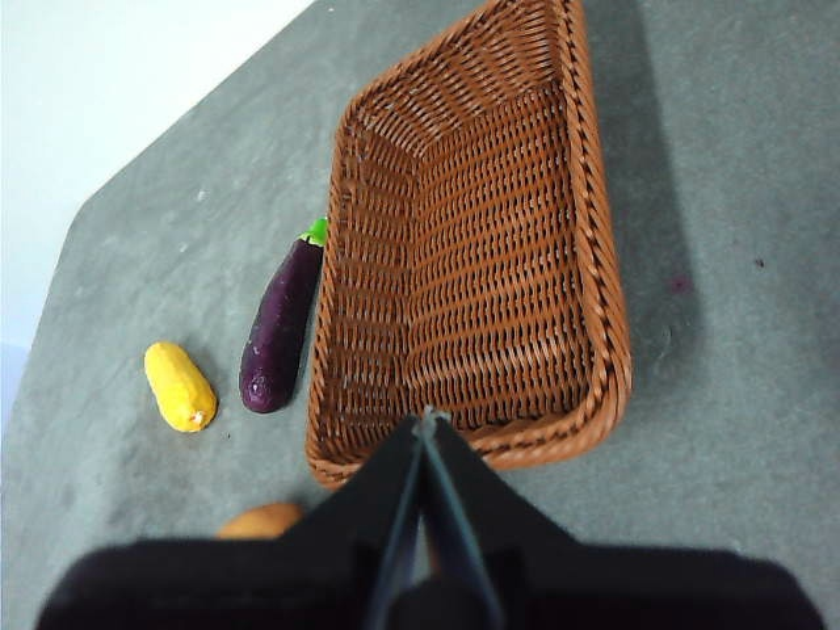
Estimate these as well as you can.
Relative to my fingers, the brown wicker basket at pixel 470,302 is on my right.
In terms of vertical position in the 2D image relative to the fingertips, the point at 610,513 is further down.
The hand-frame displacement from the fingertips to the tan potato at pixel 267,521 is 0.102 m left, 0.184 m down and 0.184 m forward.
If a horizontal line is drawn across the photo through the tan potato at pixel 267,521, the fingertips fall above it.
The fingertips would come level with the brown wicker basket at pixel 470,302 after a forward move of 0.221 m.
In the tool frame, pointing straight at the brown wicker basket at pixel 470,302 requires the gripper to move down.
